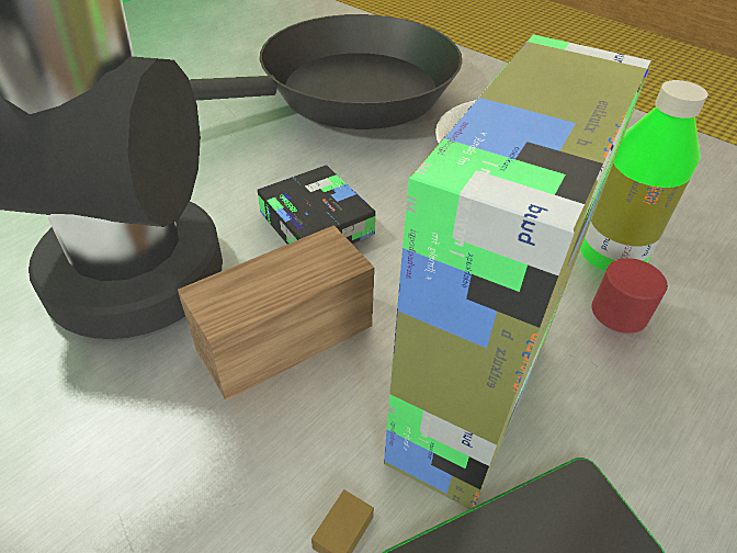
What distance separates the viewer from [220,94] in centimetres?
61.0

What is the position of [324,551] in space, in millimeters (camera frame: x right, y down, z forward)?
(-25, 153, 319)

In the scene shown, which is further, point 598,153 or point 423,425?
point 423,425

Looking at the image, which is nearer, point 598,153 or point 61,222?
point 598,153

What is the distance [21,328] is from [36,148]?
0.551 ft

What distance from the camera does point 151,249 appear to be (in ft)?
1.390

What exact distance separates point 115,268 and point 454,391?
27.2 cm

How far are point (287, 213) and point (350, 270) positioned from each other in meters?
0.125

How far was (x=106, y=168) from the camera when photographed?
33.5 centimetres

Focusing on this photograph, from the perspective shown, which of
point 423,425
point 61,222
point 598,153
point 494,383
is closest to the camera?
point 598,153

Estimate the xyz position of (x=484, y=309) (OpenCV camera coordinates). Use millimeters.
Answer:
(47, 14, 232)

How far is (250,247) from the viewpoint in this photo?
0.505 metres

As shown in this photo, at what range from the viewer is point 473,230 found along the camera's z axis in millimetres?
209

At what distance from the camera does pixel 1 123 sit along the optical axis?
334 millimetres

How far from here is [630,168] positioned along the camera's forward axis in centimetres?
43.0

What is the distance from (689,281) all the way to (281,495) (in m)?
0.375

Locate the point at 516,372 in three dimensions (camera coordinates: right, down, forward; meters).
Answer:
(0.063, 0.041, 0.247)

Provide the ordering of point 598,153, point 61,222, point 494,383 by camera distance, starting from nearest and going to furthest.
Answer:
point 598,153, point 494,383, point 61,222

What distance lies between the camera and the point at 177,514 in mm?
339

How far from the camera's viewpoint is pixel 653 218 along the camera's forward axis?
0.448 meters

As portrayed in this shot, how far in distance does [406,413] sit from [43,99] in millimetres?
271

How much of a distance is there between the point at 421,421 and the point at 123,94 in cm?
25.1
